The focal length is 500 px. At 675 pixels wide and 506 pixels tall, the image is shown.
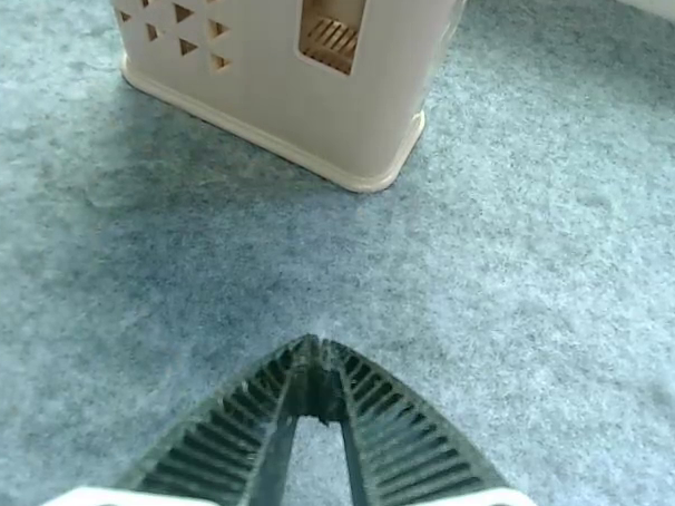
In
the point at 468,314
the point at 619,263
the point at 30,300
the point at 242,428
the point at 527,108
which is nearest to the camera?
the point at 242,428

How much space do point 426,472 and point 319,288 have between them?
0.392ft

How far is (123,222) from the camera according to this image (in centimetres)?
20.2

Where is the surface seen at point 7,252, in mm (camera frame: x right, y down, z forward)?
(-121, 0, 188)

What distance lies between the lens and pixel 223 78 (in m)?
0.221

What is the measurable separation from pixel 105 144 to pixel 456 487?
0.203 metres

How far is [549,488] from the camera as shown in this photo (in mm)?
175

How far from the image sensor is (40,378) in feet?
0.547

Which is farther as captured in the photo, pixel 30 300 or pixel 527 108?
pixel 527 108

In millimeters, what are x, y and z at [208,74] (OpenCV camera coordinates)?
(-56, -78, 222)

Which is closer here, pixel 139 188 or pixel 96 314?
pixel 96 314

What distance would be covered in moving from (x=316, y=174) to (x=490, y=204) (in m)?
0.085

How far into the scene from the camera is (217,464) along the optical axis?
85 mm

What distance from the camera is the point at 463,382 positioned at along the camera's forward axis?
19.0 centimetres

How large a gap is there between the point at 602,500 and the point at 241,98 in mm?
214

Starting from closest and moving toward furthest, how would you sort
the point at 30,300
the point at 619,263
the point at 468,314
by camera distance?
the point at 30,300
the point at 468,314
the point at 619,263

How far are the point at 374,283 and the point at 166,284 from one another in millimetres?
81

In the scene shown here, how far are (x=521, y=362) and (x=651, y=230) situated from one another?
0.114 meters

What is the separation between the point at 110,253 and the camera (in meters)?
0.194

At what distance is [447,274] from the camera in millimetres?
214

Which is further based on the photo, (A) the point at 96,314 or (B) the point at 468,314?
(B) the point at 468,314

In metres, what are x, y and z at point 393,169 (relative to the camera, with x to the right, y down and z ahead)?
(0.027, -0.039, 0.236)

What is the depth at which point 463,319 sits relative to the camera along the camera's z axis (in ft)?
0.669
